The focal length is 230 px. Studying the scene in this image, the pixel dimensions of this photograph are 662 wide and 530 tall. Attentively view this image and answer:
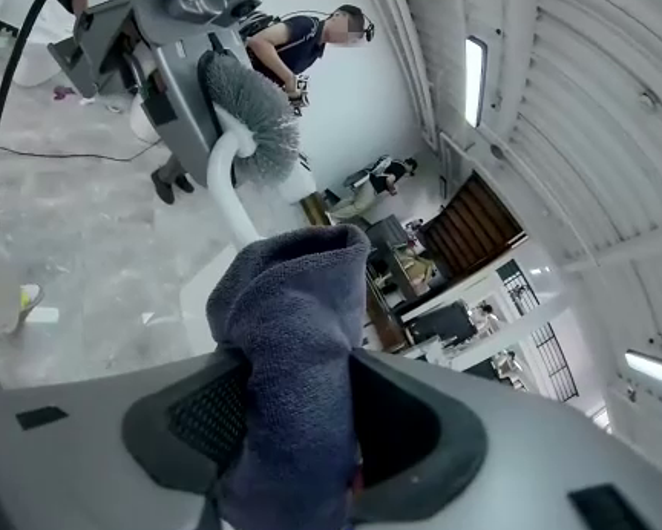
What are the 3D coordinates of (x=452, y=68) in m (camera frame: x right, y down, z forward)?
(1.504, -2.220, 1.993)

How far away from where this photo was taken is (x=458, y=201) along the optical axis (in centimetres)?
411.6

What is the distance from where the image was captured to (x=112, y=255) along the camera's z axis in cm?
86.2

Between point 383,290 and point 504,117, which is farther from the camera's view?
point 383,290

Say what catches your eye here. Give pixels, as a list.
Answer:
- brush (252, 123)
- cloth (293, 365)

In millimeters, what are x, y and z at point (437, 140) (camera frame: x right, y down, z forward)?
(1913, -2112, 3540)

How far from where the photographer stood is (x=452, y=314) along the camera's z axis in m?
3.62

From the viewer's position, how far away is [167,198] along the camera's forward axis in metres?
1.32

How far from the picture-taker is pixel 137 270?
959 mm

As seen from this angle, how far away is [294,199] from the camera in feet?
12.06

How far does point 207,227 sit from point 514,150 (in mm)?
3471

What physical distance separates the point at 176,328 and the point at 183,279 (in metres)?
0.31

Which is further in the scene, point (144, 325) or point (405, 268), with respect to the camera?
point (405, 268)

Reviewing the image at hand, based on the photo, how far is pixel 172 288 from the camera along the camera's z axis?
1105 millimetres

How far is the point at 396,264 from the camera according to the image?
3.68 meters

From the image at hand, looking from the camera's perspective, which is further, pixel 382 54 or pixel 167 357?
pixel 382 54

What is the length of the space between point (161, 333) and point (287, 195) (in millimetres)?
3045

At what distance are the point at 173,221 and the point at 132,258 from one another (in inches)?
17.74
